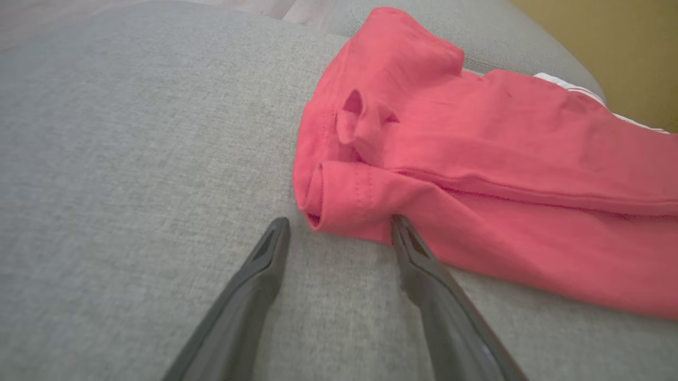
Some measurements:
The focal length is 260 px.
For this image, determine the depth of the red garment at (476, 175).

10.9 cm

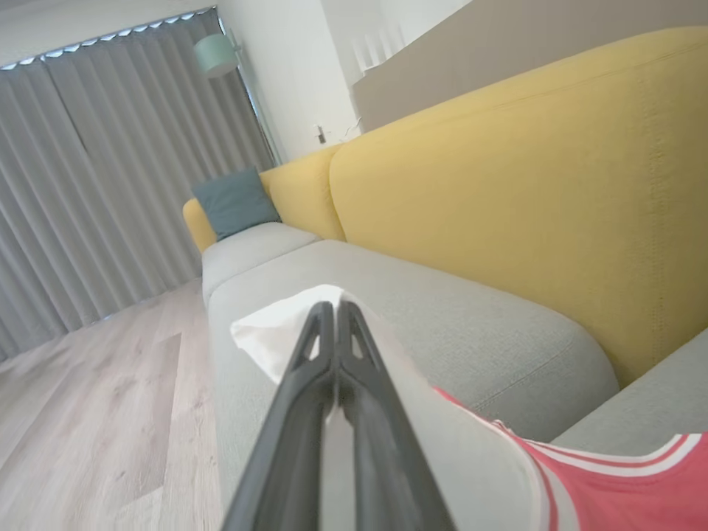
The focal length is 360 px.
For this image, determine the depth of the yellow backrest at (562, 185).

52.9 cm

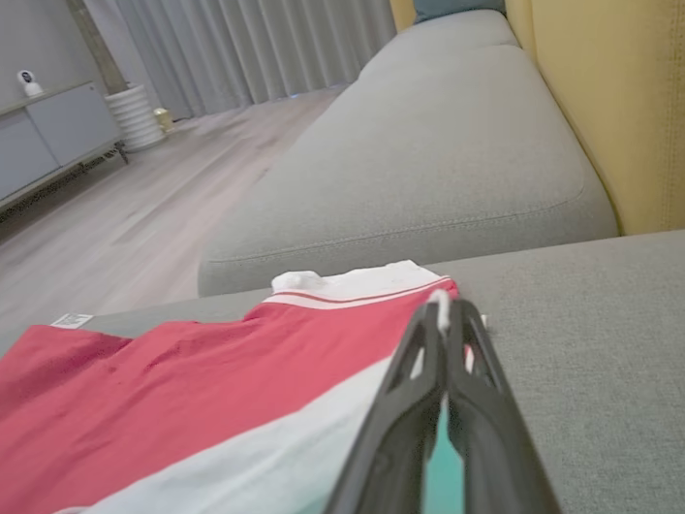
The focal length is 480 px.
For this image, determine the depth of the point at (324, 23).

349.6 cm

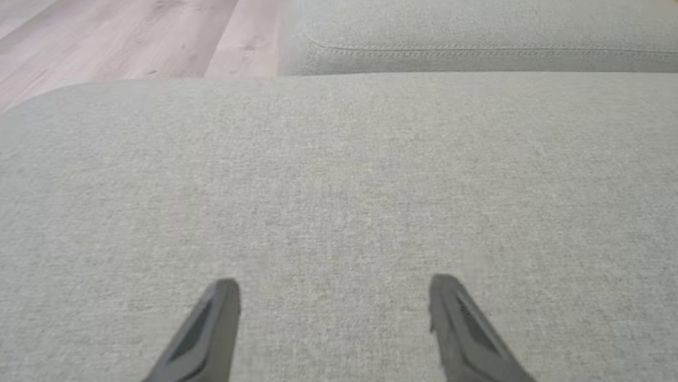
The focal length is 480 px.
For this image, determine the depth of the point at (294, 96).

36.0 cm

